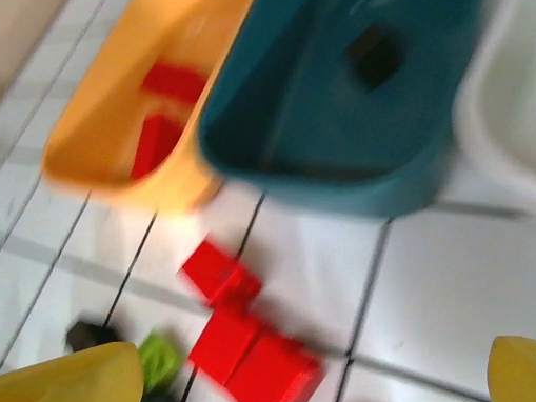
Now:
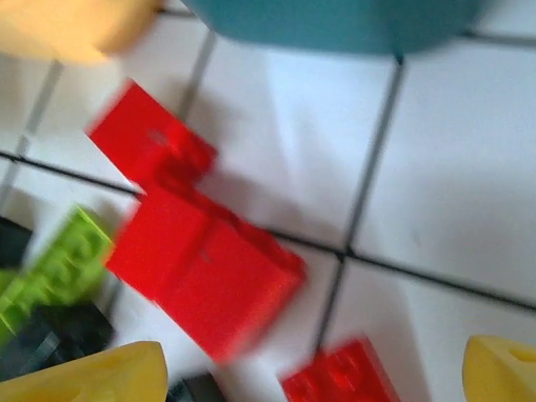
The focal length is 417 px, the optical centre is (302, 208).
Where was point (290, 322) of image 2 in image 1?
out of view
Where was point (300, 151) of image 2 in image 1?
[319, 282]
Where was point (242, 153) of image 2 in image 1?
[279, 282]
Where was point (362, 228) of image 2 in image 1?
[360, 340]
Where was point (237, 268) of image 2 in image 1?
[274, 366]
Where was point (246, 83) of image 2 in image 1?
[283, 234]
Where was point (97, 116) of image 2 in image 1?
[181, 256]
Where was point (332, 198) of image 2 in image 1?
[341, 317]
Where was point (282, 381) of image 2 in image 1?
out of view
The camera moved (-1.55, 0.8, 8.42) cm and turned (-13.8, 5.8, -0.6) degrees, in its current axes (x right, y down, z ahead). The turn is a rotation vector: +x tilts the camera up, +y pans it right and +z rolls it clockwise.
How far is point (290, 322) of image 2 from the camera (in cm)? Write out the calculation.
Match in image 1: out of view, so can't triangulate
Depth ≈ 16.5 cm
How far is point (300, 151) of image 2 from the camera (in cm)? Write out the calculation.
Match in image 1: (319, 282)
Lens distortion: small
Corrected for the turn = (319, 282) rotated by (13.8, -5.8, 0.6) degrees = (276, 181)
Disparity in y = 181 − 151 = 30 px
Pixels from centre = 181 − 208 = -27 px
Depth = (focal length × move down − pixels from centre × move ahead) ÷ disparity = (417 × 0.8 − (-27) × 8.42) ÷ 30 = (333.6 − (-227.34)) ÷ 30 = 560.94 ÷ 30 = 18.7 cm
